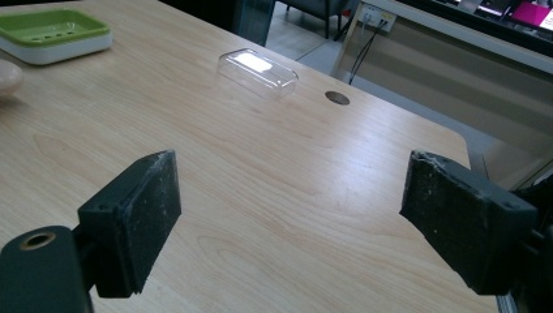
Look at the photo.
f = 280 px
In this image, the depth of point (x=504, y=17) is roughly 1475 mm.
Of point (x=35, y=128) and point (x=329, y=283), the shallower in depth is point (x=329, y=283).
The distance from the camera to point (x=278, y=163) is 337 mm.
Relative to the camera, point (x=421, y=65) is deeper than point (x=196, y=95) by 971 mm.
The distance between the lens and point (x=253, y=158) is 333 mm.
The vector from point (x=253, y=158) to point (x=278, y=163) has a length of 30 mm.
